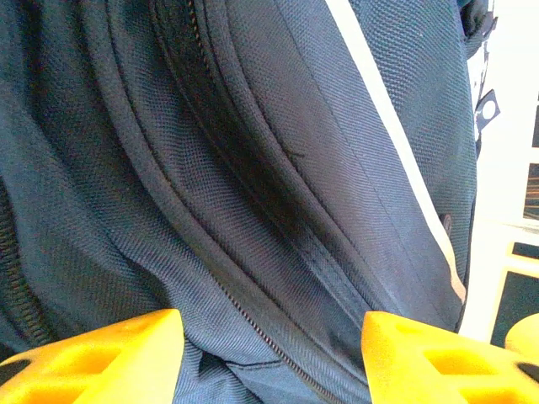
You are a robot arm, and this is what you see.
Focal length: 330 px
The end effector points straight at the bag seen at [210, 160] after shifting 1.7 cm to the left and 4.2 cm up.
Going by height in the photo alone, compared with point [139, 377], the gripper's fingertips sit higher.
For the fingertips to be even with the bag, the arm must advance 1.9 cm.
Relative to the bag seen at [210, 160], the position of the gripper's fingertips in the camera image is lower.
